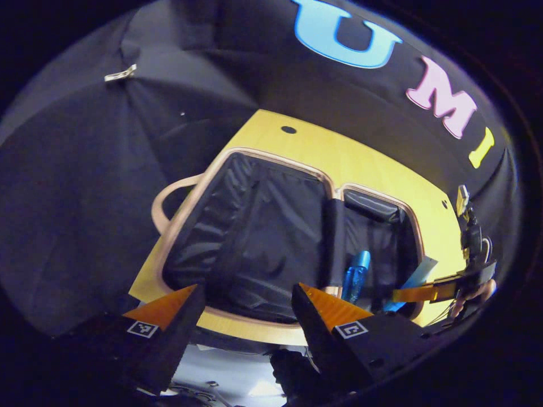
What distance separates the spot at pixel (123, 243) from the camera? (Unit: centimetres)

The spot at pixel (123, 243) sits about 49.6 centimetres away.

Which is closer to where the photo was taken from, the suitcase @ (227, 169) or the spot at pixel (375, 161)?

The nearer one is the suitcase @ (227, 169).

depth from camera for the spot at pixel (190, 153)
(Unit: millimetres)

Roughly 641 millimetres.

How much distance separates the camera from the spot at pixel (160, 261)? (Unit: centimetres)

19.0 centimetres from the camera.

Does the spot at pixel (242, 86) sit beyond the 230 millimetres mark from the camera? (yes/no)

yes

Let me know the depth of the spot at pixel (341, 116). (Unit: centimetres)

Approximately 55.0 centimetres.

